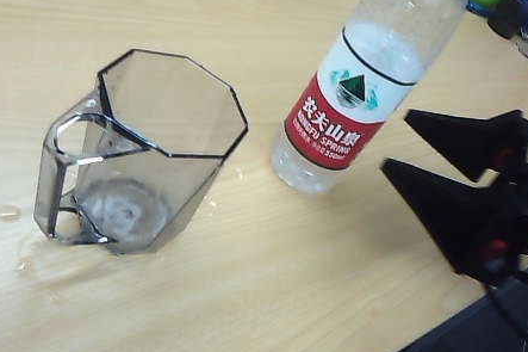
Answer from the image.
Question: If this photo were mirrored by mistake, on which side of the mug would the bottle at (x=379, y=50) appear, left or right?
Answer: Left

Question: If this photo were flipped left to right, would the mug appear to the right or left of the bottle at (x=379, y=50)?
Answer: Right

